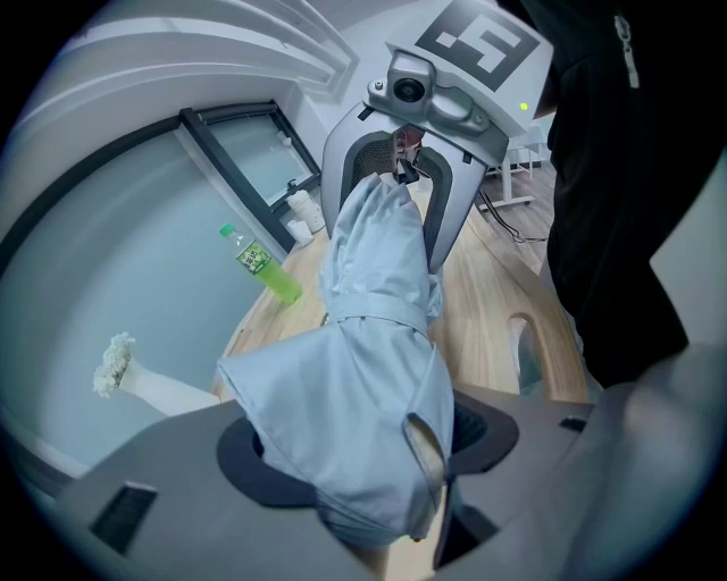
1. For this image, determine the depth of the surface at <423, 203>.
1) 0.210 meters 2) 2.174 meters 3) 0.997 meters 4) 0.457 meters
4
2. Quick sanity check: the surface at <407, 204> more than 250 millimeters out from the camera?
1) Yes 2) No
2
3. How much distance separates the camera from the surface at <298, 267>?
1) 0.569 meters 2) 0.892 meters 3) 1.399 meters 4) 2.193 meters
1
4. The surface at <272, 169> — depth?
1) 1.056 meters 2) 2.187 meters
1
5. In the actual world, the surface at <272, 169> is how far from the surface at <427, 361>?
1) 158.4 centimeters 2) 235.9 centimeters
1
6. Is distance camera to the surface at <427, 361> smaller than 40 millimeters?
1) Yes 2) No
2
